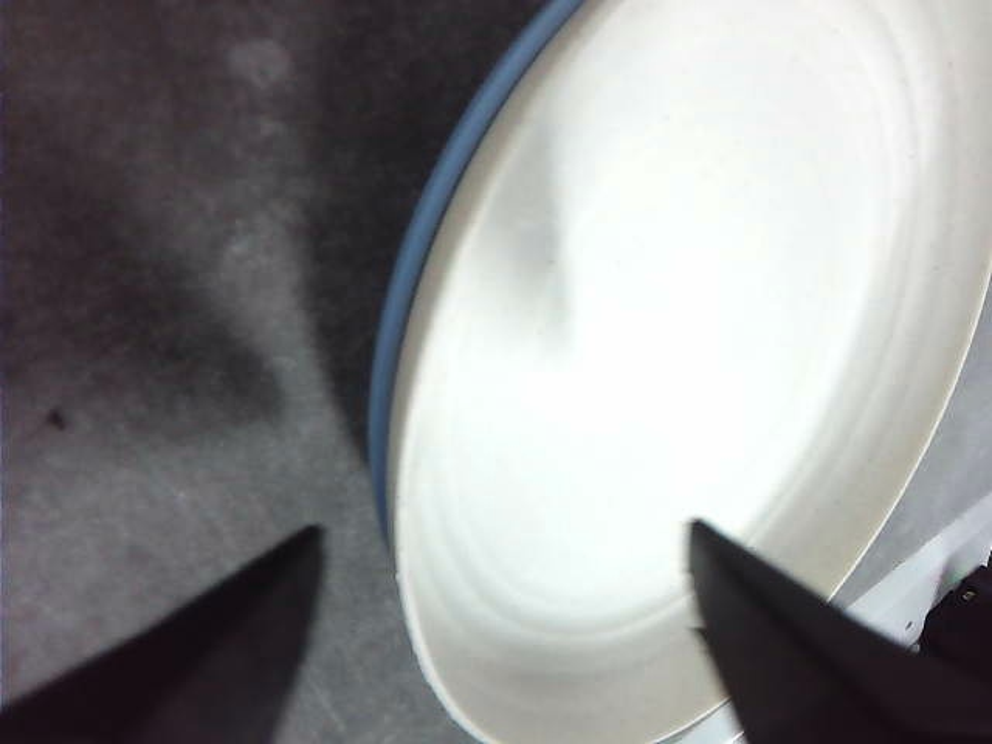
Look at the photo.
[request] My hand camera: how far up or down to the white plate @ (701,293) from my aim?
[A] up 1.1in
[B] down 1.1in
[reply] [A]
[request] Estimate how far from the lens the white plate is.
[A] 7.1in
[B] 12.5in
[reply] [A]
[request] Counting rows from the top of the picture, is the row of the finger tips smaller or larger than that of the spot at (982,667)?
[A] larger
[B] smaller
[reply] [B]
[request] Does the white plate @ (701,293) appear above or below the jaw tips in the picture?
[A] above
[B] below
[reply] [A]
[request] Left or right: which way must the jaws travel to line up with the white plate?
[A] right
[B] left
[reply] [A]
